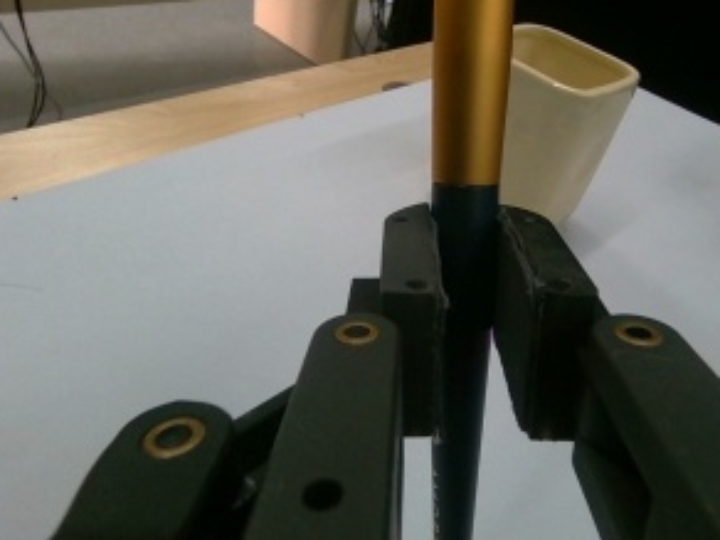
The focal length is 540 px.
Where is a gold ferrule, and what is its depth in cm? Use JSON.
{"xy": [486, 8], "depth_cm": 8.7}
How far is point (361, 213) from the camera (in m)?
0.339
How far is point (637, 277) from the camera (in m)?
0.345
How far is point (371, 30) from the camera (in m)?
2.037
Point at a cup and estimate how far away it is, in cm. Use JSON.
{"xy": [548, 144], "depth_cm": 28.9}
